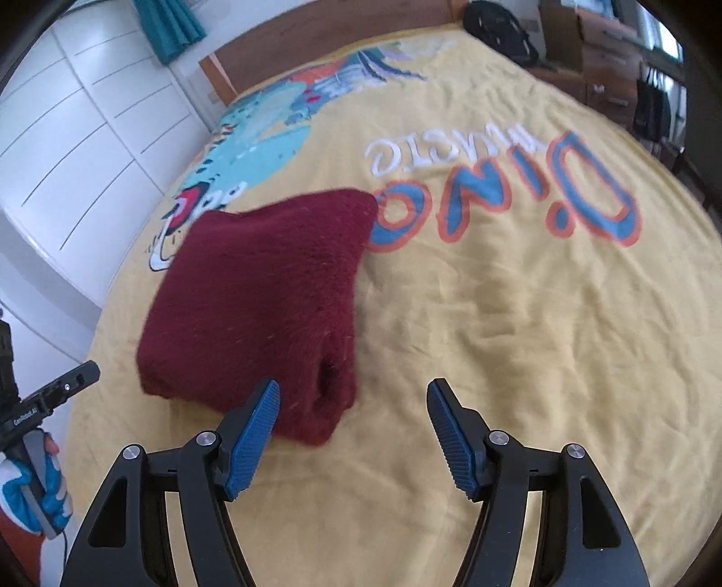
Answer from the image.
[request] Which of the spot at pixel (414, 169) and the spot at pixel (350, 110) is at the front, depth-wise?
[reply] spot at pixel (414, 169)
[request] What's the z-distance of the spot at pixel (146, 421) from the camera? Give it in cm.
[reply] 28.4
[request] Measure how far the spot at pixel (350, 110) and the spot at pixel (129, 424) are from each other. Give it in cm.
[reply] 82.0
